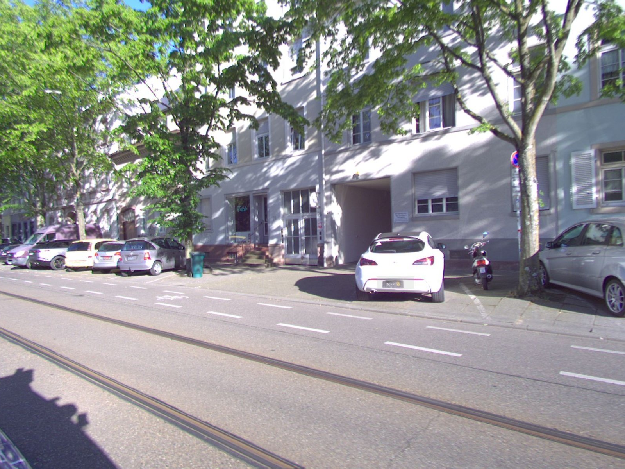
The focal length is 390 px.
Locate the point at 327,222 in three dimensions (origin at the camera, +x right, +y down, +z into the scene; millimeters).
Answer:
(617, -482, 16692)

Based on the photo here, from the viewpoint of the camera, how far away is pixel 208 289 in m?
11.8

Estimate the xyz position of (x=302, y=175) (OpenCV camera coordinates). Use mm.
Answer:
(-447, -2590, 17515)

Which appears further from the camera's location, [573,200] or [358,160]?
[358,160]

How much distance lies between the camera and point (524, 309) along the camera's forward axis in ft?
23.9

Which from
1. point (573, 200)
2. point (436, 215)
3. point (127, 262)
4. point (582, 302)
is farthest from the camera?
point (127, 262)

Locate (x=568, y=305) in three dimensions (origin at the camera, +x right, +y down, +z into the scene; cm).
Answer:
(470, 126, 740)

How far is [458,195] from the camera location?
13504mm

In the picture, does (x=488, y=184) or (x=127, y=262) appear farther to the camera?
(x=127, y=262)

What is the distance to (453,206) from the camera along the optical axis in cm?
1383

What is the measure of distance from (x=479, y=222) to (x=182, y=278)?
10730 mm

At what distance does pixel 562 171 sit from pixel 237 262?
1446cm

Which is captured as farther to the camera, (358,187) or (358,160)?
(358,187)

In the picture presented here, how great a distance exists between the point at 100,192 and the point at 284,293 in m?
25.5

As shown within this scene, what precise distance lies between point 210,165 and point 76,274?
870 centimetres

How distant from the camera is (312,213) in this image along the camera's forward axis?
691 inches

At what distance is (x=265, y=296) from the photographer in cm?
1023

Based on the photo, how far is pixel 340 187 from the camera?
17469 millimetres

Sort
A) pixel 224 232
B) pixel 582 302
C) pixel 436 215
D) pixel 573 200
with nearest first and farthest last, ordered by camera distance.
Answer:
pixel 582 302 < pixel 573 200 < pixel 436 215 < pixel 224 232

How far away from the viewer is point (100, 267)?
16909 millimetres

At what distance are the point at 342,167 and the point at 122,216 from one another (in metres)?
19.7

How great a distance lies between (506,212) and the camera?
12530mm

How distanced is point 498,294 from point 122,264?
44.8 ft
